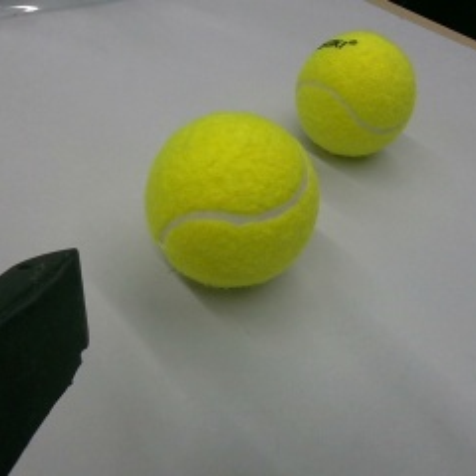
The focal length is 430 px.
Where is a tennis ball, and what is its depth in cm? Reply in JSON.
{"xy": [233, 183], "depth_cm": 13.7}
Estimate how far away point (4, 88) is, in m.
0.255
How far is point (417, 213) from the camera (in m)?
0.230
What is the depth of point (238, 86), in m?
0.296
